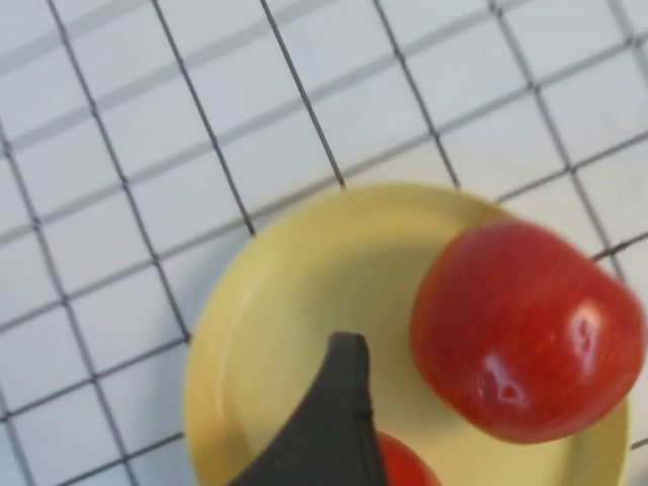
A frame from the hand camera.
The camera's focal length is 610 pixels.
In camera coordinates, the yellow plate @ <305, 284> has a depth of 29.0 cm.
In camera coordinates, the spot at pixel <567, 438> has a depth of 26.9 cm.
In camera coordinates, the spot at pixel <227, 420> has a depth of 28.5 cm.
In camera coordinates, the spot at pixel <392, 172> has a depth of 28.8 cm.
In camera coordinates, the spot at pixel <16, 144> has a depth of 31.9 cm.
